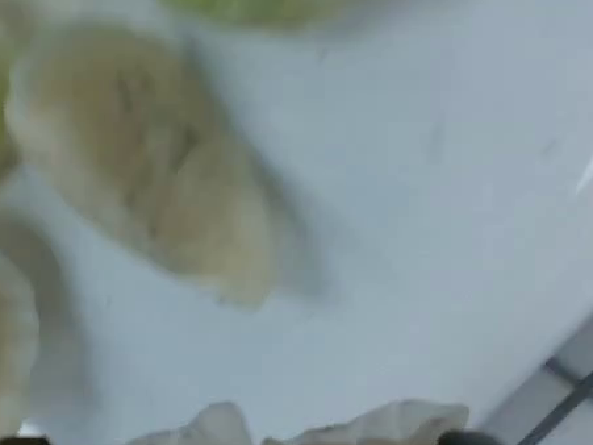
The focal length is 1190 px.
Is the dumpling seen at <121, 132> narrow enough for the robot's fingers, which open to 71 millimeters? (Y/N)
Y
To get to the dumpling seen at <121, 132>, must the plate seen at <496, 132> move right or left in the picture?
Left
